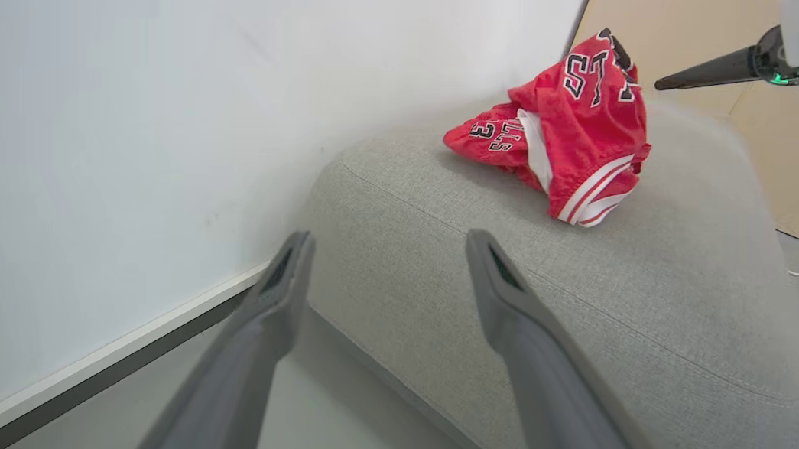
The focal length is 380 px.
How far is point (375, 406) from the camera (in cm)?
56.1
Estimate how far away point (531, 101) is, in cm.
39.5
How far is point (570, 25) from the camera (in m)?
1.438
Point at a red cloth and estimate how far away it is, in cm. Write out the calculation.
Pixel: (561, 137)
Opposite edges: (526, 84), (610, 209)
Span in pixels = √((610 − 526)² + (209 − 84)²) = 151 px
Physical span ≈ 15.5 cm
Depth = focal length × physical span / span in pixels = 380 × 15.5 / 151 = 39.0 cm
